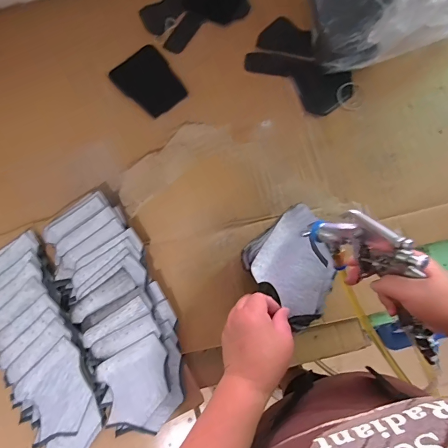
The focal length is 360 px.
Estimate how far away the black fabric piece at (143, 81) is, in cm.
64.4
